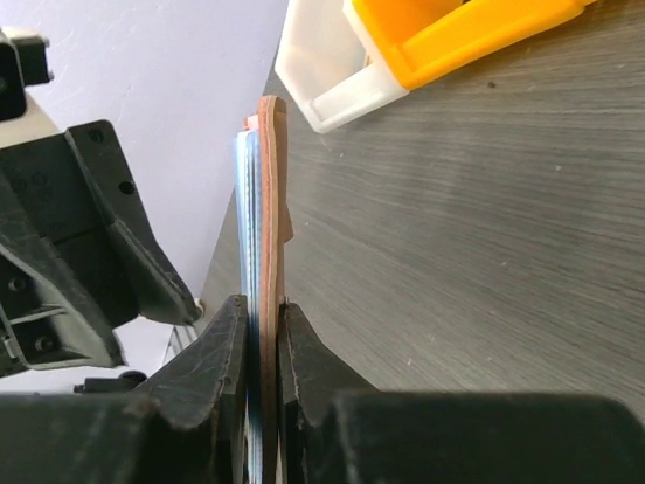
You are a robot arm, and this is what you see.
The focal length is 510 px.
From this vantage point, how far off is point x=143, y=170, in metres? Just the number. 0.726
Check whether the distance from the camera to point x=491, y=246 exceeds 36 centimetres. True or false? false
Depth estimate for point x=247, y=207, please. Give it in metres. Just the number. 0.113
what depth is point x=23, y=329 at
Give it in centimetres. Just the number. 21.0
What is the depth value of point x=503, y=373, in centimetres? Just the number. 25.3
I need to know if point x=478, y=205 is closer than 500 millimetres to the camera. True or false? true
